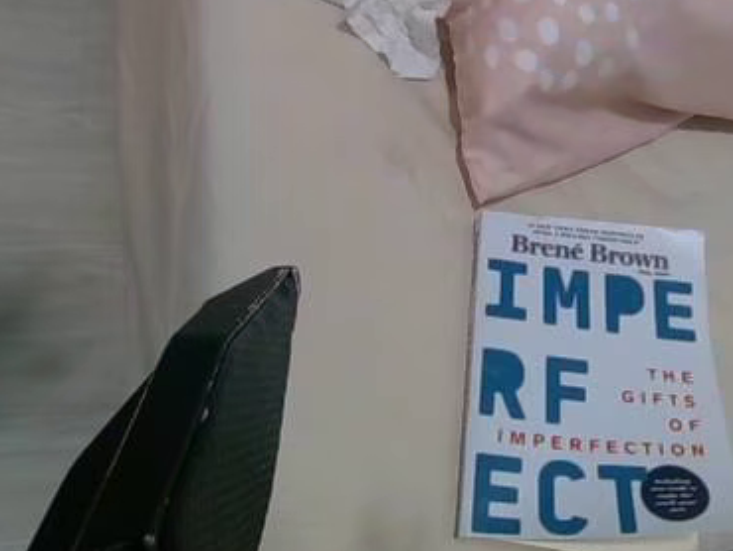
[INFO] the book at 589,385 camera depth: 0.475 m
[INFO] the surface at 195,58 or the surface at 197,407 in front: The surface at 197,407
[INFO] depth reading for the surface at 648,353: 0.486 m
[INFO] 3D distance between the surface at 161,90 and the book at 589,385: 0.342 m
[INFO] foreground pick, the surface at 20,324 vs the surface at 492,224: The surface at 492,224
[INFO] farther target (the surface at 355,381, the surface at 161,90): The surface at 161,90
